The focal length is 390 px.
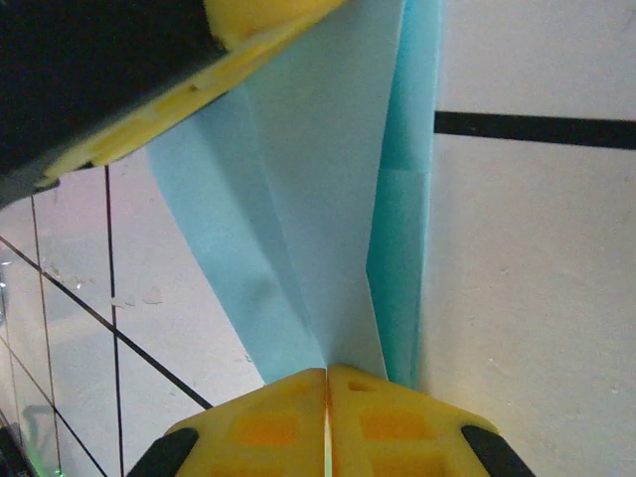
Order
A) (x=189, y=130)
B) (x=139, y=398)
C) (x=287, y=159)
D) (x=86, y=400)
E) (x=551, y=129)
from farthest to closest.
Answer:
1. (x=86, y=400)
2. (x=139, y=398)
3. (x=189, y=130)
4. (x=287, y=159)
5. (x=551, y=129)

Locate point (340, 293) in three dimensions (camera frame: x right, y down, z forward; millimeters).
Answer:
(5, 11, 88)

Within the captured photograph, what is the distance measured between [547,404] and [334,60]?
75 millimetres

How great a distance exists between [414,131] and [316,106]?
0.022 m

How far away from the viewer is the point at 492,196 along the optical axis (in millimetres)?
68

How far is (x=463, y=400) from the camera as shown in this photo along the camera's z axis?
0.251ft

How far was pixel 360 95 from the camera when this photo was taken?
76 mm

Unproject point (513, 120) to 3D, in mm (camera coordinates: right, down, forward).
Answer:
(32, -20, 64)

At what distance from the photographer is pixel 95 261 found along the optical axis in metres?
0.181

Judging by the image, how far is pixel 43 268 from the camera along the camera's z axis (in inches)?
9.21

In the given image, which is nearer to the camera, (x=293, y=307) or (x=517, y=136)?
(x=517, y=136)

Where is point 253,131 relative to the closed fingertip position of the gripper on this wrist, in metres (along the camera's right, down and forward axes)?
(-0.018, -0.061, 0.002)

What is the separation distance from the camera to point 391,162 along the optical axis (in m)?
0.077

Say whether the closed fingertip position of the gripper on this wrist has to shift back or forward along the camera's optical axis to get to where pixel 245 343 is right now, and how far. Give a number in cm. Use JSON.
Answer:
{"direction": "forward", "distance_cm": 2.1}

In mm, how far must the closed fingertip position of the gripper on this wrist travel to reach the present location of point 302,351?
11

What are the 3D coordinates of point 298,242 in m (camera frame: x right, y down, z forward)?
(-0.004, 0.000, 0.093)

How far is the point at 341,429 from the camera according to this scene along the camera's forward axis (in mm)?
63

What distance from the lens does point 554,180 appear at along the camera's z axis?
6.1cm

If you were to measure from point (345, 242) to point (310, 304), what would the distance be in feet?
0.063

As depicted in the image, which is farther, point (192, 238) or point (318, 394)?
point (192, 238)

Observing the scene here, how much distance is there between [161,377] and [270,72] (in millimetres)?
126

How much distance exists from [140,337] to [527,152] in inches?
6.20

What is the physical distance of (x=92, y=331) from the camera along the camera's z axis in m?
0.198

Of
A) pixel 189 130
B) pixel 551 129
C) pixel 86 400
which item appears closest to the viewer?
pixel 551 129

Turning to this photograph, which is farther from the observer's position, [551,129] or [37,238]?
[37,238]

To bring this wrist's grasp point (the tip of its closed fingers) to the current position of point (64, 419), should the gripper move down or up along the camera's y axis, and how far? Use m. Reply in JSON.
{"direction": "down", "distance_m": 0.083}

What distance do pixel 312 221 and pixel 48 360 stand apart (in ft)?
0.851
